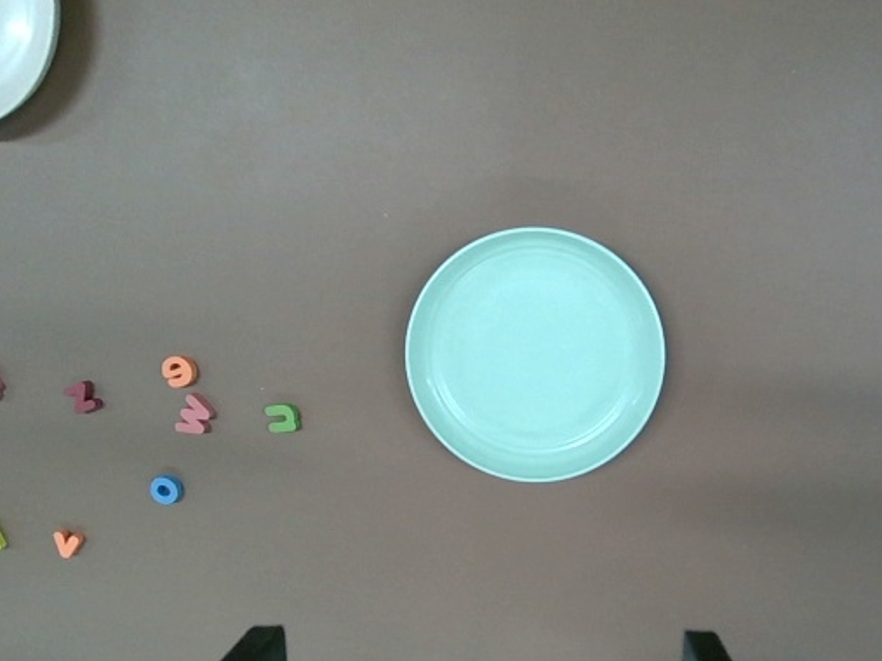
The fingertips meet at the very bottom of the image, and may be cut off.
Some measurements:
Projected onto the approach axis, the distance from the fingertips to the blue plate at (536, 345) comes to 0.38 metres.
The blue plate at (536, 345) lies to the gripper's right.
